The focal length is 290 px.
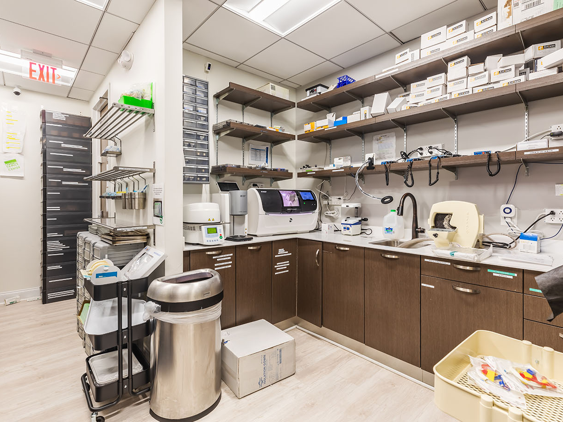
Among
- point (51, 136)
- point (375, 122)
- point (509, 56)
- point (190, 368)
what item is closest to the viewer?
point (190, 368)

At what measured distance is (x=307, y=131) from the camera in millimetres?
3347

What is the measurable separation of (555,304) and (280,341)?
5.71 ft

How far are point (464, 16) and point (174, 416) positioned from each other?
3.63 meters

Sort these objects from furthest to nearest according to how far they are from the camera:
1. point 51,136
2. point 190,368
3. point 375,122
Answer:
point 51,136
point 375,122
point 190,368

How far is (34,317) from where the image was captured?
3.14m

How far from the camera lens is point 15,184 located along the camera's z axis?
3.63 meters

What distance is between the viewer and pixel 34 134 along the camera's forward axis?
377 centimetres

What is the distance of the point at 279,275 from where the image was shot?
2.82 m

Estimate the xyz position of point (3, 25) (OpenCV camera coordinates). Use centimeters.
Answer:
(-235, -157, 240)

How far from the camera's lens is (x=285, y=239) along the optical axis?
286 cm

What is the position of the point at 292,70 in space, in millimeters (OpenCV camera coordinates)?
(125, -1654, 3472)

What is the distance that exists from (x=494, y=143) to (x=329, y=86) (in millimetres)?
1776

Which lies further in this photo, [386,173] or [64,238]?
[64,238]

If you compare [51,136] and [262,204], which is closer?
[262,204]

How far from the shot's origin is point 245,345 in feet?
6.84

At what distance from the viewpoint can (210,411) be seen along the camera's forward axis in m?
1.78

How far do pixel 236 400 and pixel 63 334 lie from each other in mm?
1972

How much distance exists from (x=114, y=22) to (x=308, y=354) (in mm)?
3245

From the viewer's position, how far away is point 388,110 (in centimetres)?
269

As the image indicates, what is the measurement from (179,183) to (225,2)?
1.48 metres

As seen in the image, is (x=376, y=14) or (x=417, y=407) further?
(x=376, y=14)

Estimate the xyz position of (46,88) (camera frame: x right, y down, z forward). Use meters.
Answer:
(-3.01, -1.56, 3.64)
